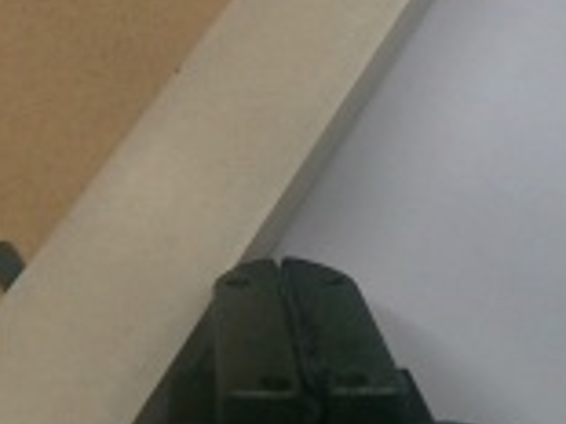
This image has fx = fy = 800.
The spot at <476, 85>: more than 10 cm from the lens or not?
Yes
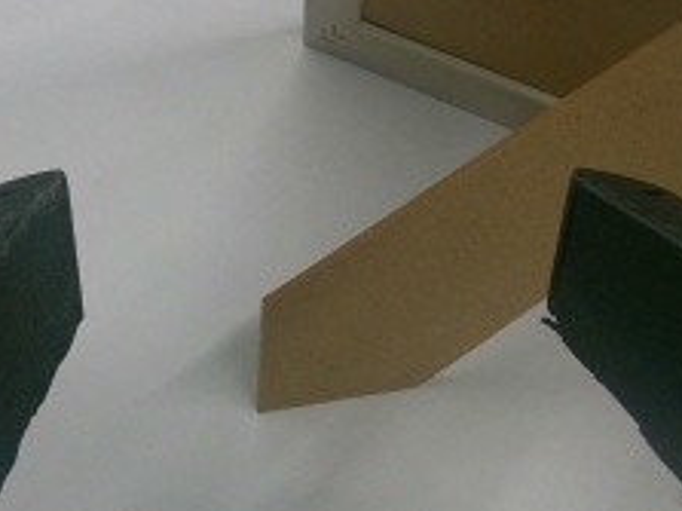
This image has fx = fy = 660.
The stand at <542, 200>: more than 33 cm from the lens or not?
No
